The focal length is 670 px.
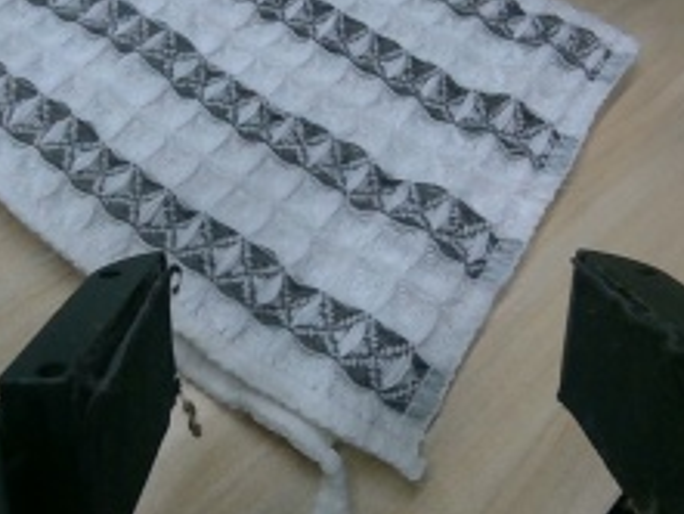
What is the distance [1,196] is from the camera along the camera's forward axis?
14.2 cm

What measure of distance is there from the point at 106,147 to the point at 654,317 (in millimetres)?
120

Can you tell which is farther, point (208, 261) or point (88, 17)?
point (88, 17)

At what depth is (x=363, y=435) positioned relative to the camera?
12.4 centimetres

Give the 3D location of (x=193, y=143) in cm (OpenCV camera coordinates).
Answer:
(-3.5, -2.6, 15.5)

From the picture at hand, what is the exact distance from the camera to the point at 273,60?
0.558 feet

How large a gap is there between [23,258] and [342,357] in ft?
0.227

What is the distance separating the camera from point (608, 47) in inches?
7.27

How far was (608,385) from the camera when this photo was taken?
0.086 m

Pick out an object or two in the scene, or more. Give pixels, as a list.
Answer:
- loose white thread (332, 500)

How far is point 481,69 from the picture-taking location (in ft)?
0.576

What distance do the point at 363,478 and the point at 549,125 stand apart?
0.323 ft

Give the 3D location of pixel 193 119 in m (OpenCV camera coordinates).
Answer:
(-0.035, -0.033, 0.158)

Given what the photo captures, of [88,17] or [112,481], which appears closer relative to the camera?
[112,481]

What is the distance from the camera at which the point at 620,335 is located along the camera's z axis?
8.2 centimetres

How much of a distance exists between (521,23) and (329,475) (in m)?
0.133

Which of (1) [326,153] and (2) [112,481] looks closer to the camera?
(2) [112,481]

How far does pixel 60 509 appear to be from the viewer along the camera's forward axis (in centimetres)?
6.5
